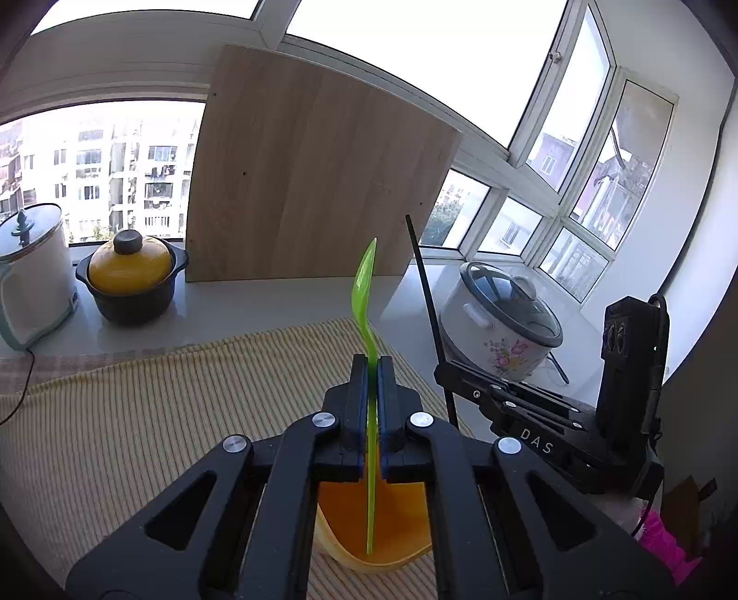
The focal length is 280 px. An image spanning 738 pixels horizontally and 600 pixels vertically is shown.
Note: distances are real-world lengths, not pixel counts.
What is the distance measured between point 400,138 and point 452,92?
1.019 ft

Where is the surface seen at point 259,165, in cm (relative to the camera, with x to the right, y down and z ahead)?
(-18.0, -20.6, 41.0)

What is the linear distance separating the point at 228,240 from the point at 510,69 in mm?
999

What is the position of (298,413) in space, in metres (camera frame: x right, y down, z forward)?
(-0.093, 0.158, 0.338)

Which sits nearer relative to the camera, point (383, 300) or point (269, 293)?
point (269, 293)

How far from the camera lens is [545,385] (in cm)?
61.3

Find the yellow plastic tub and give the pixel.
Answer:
[401,519]

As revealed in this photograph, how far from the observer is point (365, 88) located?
416 millimetres

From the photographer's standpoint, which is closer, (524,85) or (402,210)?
(402,210)

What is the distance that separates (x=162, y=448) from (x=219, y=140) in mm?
427

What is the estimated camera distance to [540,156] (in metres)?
1.03

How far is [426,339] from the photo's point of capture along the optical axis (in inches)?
23.15

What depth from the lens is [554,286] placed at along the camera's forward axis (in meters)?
1.53

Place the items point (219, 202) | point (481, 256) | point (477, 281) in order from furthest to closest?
point (481, 256) → point (477, 281) → point (219, 202)

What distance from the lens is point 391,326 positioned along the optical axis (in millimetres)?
582

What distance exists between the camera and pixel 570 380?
2.234 ft

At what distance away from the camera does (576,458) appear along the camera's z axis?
0.304 feet

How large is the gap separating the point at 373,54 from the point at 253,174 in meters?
0.38

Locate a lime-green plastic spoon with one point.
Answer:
[365,286]
